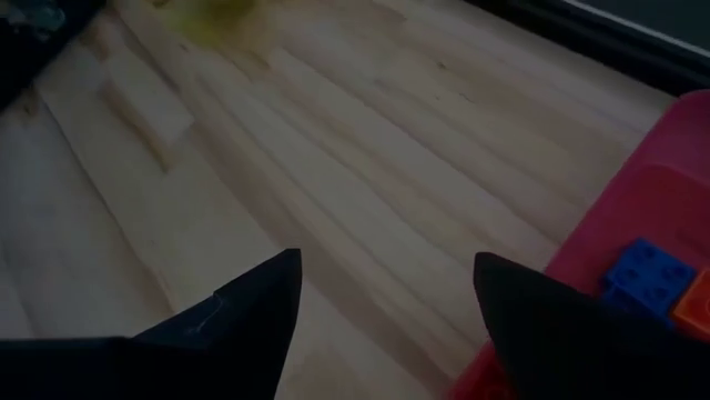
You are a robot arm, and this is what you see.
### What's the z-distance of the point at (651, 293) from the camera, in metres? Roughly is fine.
Roughly 0.20 metres from the viewpoint.

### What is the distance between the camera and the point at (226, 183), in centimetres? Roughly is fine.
I'd estimate 35 centimetres.

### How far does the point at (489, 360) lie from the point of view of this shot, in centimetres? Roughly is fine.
22 centimetres, roughly.

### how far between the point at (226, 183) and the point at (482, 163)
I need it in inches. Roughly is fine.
approx 9 inches

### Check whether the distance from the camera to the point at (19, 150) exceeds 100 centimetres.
Nope.

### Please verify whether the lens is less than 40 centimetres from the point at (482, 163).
Yep.

